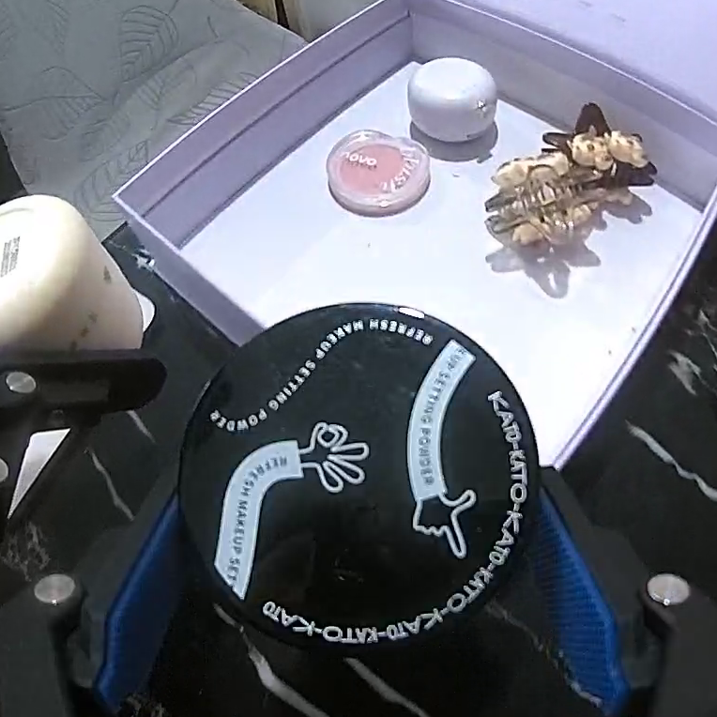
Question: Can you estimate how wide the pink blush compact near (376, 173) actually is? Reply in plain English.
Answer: I'd put it at 5.4cm.

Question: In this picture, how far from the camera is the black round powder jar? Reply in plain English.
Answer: Maybe 9.9cm.

